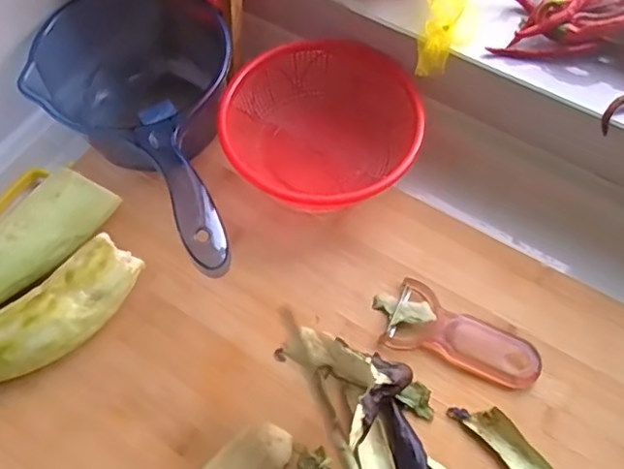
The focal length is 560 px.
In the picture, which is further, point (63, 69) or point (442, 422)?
point (63, 69)

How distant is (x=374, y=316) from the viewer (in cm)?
46.5

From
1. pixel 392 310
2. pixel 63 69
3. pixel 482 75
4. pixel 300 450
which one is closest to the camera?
pixel 300 450

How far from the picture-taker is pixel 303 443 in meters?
0.42

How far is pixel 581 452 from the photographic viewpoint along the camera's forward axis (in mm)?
422

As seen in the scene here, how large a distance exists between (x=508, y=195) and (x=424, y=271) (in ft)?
0.99

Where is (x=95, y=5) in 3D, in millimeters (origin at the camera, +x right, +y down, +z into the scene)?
(-202, -213, 522)

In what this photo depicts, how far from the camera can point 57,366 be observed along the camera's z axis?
445 mm

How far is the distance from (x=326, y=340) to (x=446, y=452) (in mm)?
121

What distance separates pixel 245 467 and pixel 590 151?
1.814 ft

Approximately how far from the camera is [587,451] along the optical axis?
422mm

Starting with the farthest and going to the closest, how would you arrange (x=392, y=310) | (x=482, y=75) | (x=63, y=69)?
(x=482, y=75)
(x=63, y=69)
(x=392, y=310)

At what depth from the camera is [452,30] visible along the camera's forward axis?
469 mm

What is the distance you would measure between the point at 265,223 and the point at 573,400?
0.29 metres

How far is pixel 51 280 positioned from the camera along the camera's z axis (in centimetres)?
42.9

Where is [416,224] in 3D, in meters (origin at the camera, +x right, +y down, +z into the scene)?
(0.094, -0.009, 0.508)

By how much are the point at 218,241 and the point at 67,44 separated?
10.35 inches

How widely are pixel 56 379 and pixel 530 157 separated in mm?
586

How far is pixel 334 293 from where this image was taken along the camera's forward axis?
47.9 cm

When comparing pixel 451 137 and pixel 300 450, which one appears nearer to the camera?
pixel 300 450

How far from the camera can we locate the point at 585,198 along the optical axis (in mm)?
698

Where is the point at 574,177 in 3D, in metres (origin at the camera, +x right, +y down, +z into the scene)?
(0.326, -0.070, 0.697)

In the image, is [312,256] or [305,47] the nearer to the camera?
[312,256]
